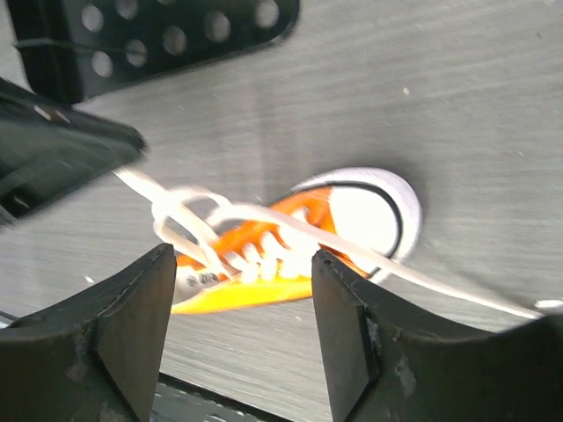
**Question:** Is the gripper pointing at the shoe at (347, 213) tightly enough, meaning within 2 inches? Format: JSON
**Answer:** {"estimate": false}

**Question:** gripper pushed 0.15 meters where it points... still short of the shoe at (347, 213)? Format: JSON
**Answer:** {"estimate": false}

